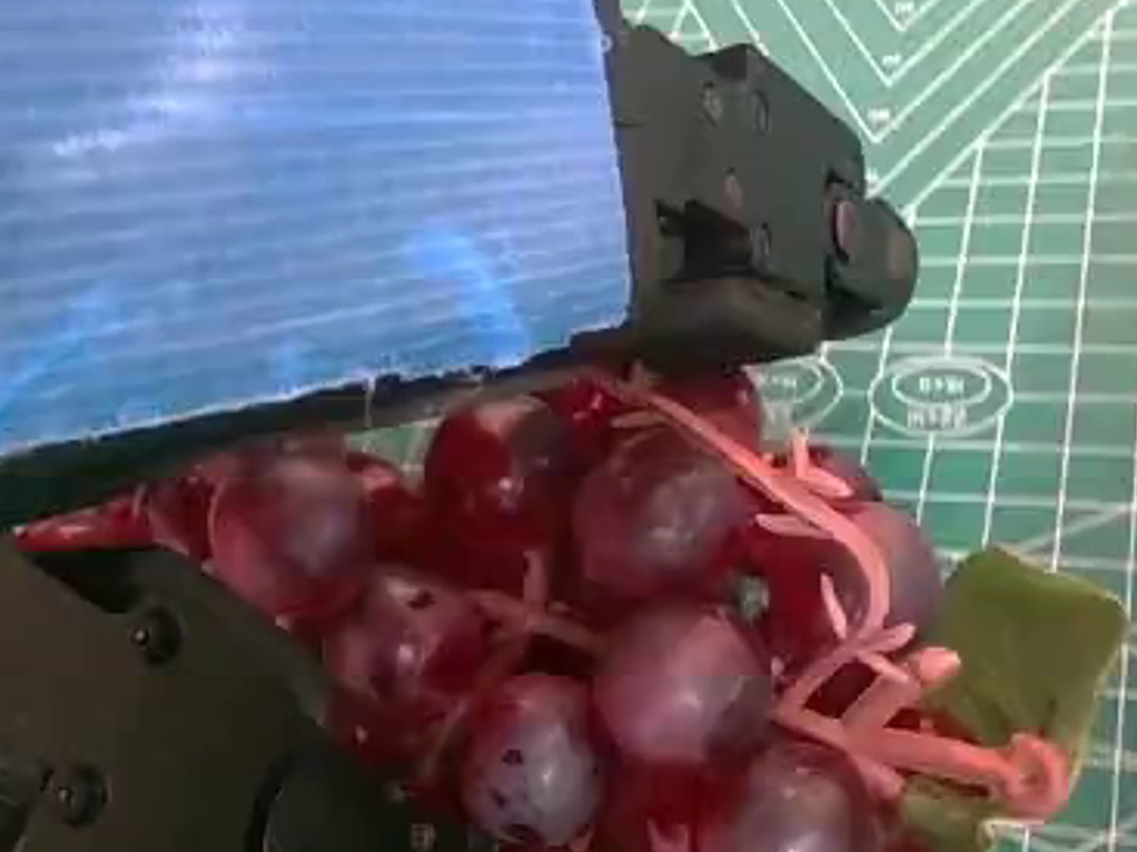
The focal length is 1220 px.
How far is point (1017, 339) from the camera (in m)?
0.187
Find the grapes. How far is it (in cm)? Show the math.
Position in the image: (624, 673)
Edge pixels: (605, 725), (750, 643)
Size in pixels = sqrt((750 - 605)^2 + (725 - 643)^2) = 167 px
Actual size ≈ 1.6 cm
Distance from the camera = focal length * actual size / size in pixels = 1220 * 1.6 / 167 = 11.7 cm
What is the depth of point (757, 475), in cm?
11.0
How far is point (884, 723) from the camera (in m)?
0.117
